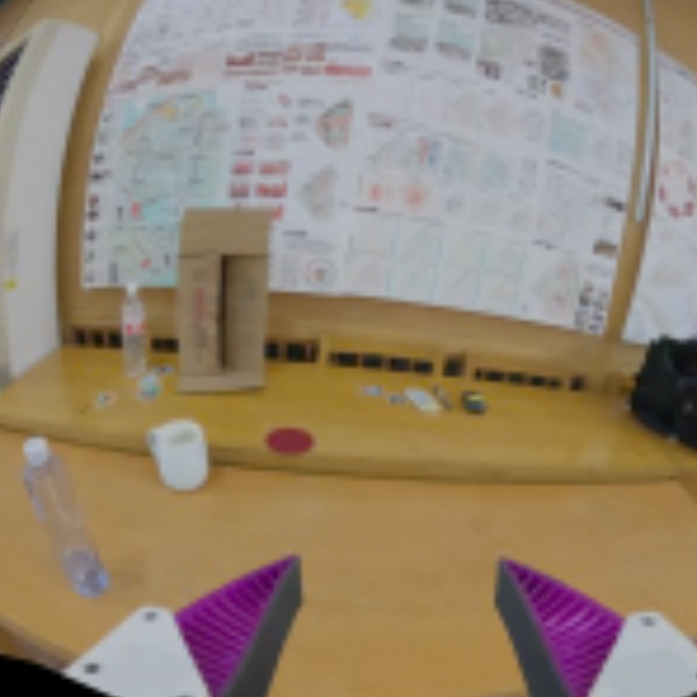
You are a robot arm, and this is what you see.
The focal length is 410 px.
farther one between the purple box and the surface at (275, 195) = no purple box visible
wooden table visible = yes
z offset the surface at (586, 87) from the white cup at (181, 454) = 11.4 inches
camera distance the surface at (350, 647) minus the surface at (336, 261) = -27.5 inches
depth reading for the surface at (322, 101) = 37.9 inches
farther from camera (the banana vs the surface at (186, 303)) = no banana in view
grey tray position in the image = grey tray not found
